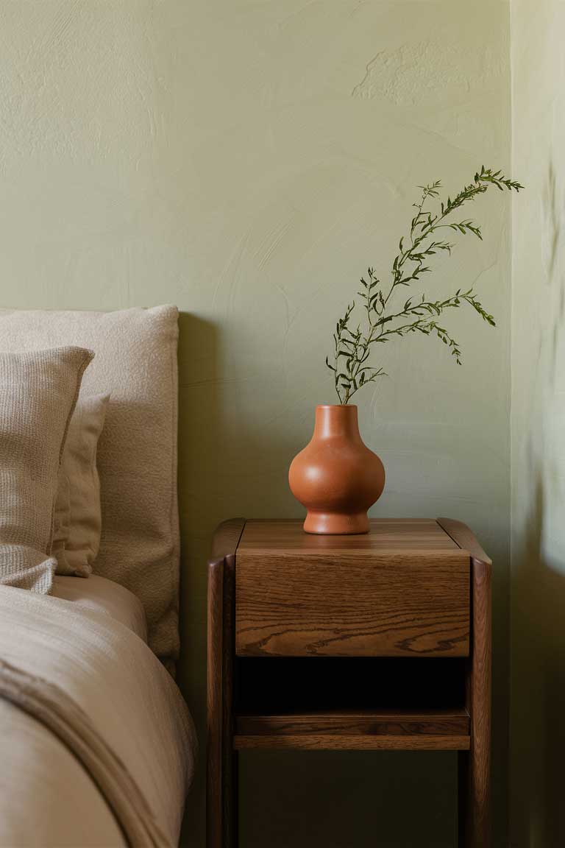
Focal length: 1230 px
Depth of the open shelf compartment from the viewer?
~1.96 metres
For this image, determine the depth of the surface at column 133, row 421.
~2.29 metres
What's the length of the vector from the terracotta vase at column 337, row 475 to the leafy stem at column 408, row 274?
~0.53 metres
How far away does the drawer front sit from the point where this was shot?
~1.88 metres
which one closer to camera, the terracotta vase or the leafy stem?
the terracotta vase
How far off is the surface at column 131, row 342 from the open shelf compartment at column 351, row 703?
~0.79 metres
